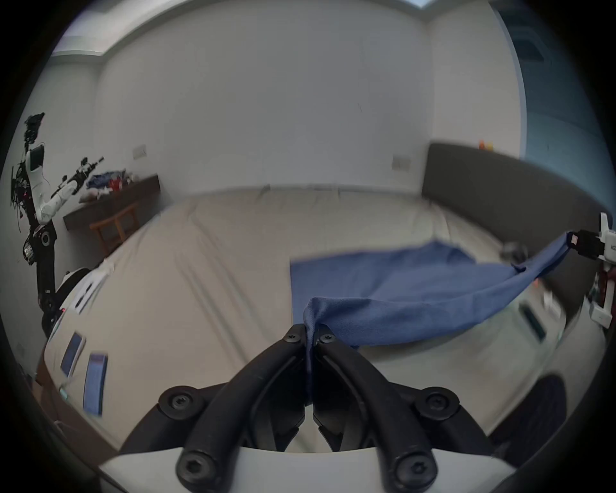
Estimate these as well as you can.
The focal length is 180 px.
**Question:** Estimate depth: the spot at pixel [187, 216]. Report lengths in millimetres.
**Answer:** 844

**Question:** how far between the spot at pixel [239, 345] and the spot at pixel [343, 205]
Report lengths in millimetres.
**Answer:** 870

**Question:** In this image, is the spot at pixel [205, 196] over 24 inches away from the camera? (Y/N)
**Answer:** Y.

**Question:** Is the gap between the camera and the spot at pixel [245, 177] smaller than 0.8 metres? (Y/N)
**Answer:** N.

